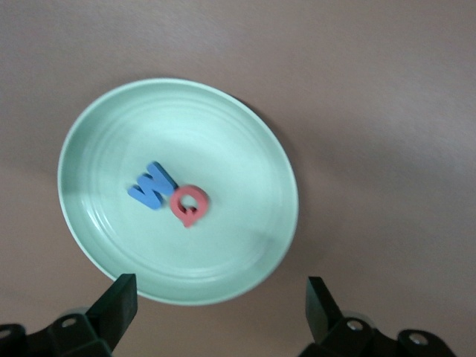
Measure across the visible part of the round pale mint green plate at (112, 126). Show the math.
Real span ≈ 19.8 cm
Edges: (70, 130), (285, 251)
Span in pixels = √((285 − 70)² + (251 − 130)²) = 247 px
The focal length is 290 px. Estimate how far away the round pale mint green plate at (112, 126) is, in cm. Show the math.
Distance from the camera = focal length × real span / span in pixels = 290 × 19.8 / 247 = 23.2 cm
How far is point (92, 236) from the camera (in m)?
0.264
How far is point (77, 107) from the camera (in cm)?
24.5
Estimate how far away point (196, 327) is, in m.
0.315
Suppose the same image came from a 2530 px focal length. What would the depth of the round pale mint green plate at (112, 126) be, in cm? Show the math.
Distance from the camera = focal length × real span / span in pixels = 2530 × 19.8 / 247 = 202.8 cm
